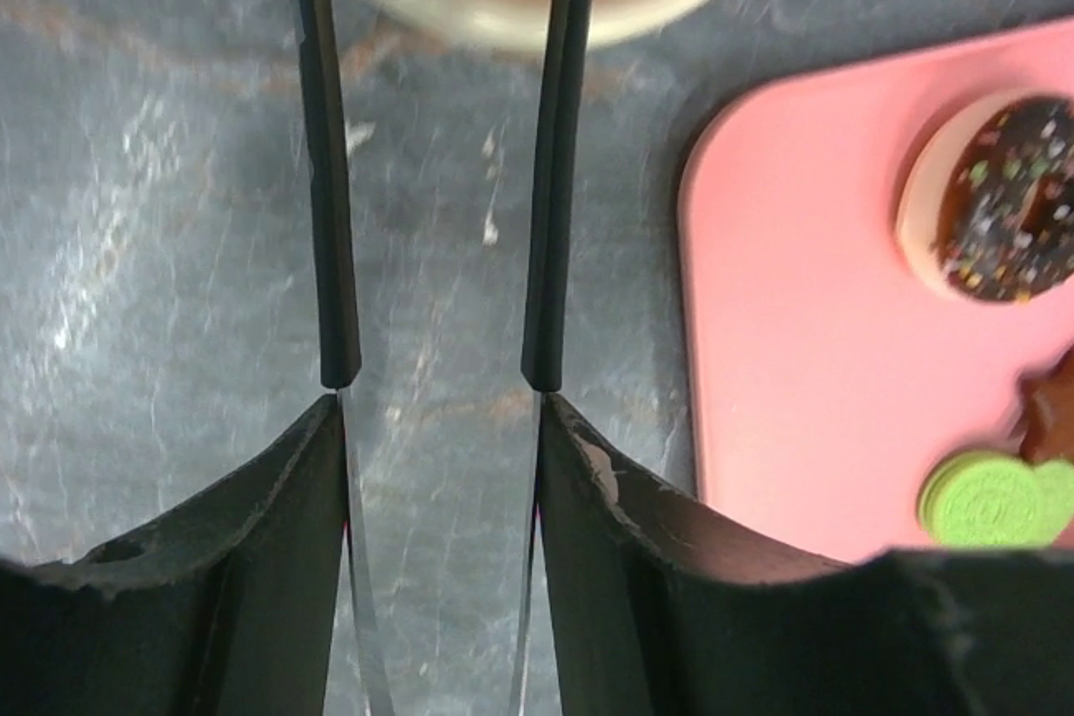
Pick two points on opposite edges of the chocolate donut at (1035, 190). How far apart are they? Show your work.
Real span ~ 6.2 cm
Edges: (1000, 301), (1068, 97)
Apparent span = sqrt((1068 - 1000)**2 + (301 - 97)**2) = 215 px
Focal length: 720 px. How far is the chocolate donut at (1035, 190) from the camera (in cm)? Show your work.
Depth = focal length * real span / apparent span = 720 * 6.2 / 215 = 20.8 cm
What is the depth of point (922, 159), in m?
0.225
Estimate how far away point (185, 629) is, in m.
0.054
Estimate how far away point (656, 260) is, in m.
0.227
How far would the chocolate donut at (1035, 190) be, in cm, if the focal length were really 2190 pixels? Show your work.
Depth = focal length * real span / apparent span = 2190 * 6.2 / 215 = 63.2 cm
